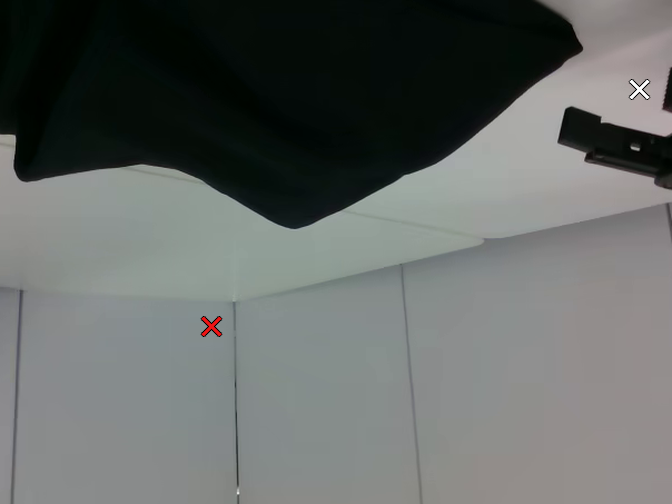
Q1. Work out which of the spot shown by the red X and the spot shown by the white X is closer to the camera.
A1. spot shown by the white X

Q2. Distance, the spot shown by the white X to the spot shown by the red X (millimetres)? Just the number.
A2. 971

